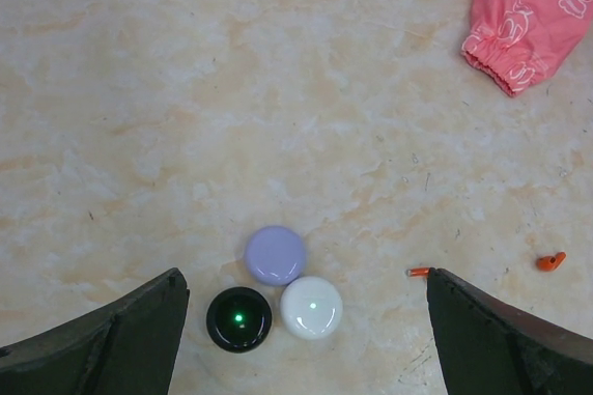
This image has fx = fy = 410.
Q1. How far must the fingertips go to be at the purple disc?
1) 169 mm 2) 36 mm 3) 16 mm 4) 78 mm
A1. 1)

